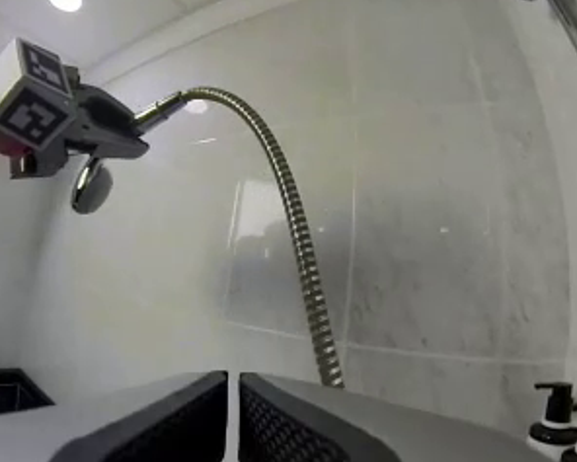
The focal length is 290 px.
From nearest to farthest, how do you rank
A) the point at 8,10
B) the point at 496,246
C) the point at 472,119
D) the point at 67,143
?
the point at 67,143, the point at 496,246, the point at 472,119, the point at 8,10

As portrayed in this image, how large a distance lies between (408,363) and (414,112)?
0.415 m

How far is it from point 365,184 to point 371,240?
0.098 meters

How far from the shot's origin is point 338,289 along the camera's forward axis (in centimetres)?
47.9

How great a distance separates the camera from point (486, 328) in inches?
15.23

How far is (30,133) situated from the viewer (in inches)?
8.31

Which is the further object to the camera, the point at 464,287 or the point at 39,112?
the point at 464,287

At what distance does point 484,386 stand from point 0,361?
1.424m

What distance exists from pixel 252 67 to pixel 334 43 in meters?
0.207

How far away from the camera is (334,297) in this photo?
0.477 m

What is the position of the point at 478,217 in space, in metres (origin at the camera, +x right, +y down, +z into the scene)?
(0.292, -0.019, 0.425)

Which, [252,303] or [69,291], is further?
[69,291]

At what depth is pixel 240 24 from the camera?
2.402 ft

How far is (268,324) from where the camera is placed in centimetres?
50.6

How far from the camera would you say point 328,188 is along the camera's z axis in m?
0.526

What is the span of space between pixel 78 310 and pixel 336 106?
0.866 meters

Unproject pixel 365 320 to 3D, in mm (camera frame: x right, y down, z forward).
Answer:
(121, 139, 452)

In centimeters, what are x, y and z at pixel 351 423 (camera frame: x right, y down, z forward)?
(1.9, 5.2, 7.3)

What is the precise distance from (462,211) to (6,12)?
1460 millimetres

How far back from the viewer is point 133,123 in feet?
1.090

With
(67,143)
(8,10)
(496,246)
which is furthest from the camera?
(8,10)

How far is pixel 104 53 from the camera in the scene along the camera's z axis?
893 mm

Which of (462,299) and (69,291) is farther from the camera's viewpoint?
(69,291)
